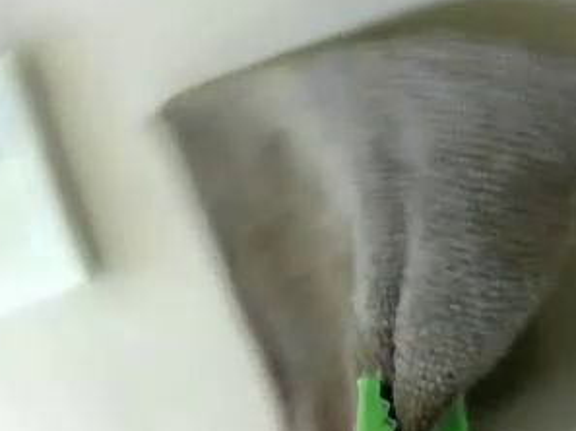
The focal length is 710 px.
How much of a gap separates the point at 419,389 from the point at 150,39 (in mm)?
152

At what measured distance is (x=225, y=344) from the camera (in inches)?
10.55

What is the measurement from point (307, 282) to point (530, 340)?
0.068m

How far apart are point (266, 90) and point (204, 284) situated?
90 millimetres

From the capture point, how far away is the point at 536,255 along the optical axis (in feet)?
0.447

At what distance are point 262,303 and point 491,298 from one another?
0.341ft

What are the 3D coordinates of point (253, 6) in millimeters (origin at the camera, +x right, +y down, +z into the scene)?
(-10, -60, 198)

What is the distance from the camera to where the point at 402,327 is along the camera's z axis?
0.446 feet

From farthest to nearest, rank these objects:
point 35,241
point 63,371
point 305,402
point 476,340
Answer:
point 63,371 → point 35,241 → point 305,402 → point 476,340

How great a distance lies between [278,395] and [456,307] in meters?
0.116

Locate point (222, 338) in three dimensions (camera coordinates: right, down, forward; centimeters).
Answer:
(-2.5, 4.7, 26.8)

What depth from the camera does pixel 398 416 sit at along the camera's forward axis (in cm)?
12.6

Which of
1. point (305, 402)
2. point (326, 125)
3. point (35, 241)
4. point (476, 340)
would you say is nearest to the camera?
point (476, 340)

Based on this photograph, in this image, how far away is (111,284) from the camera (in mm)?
299

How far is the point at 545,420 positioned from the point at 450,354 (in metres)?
0.085

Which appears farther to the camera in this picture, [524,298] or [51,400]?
[51,400]

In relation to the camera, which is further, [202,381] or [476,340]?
[202,381]

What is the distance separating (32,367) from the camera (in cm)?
38.6

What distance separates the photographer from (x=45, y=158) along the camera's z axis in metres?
0.288

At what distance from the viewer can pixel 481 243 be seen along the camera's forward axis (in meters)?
0.135

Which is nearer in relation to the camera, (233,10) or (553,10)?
(553,10)

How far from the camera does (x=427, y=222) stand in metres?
0.139

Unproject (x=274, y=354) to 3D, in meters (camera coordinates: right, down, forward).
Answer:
(-0.004, 0.046, 0.230)
